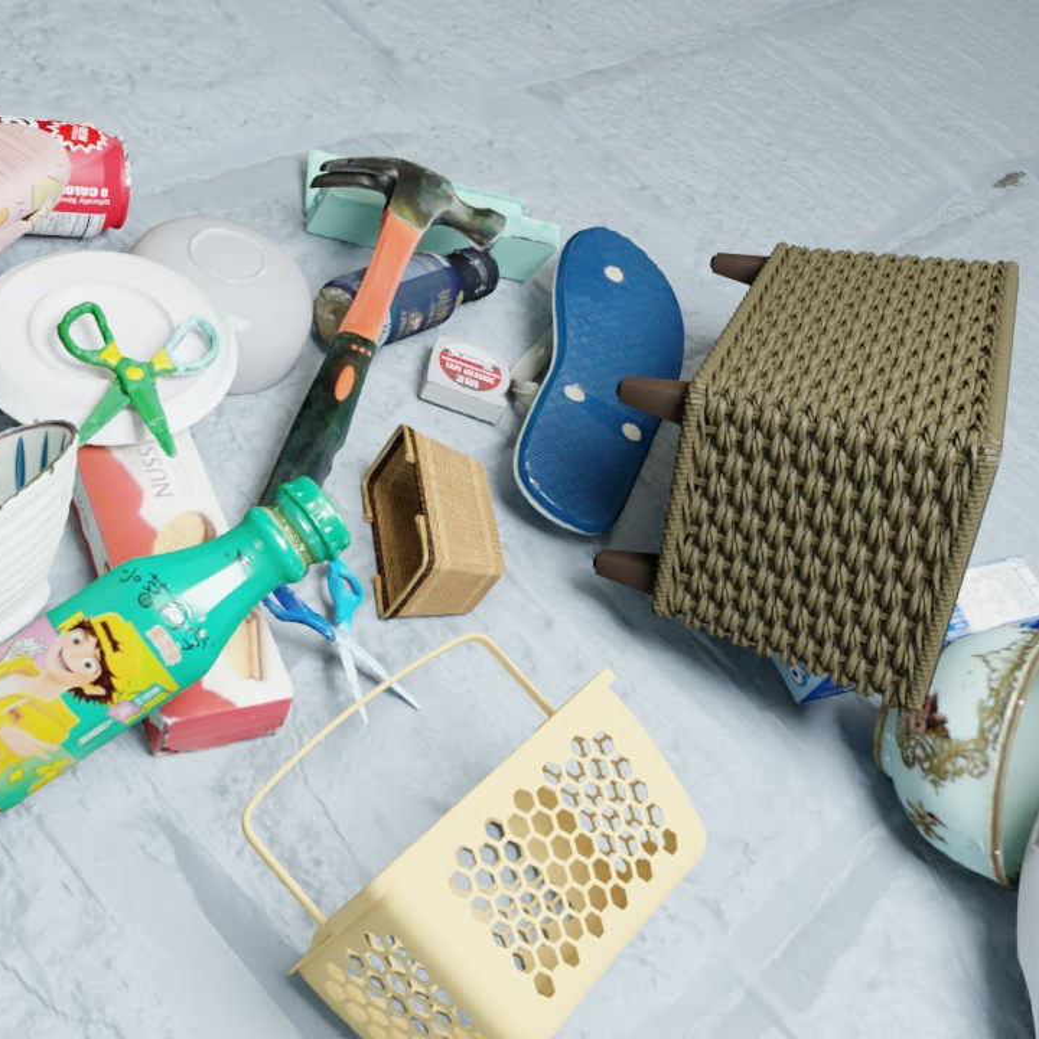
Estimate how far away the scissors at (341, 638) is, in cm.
74.0
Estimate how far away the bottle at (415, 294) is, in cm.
95.3
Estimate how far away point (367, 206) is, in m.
0.98
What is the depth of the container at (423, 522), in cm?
81.2
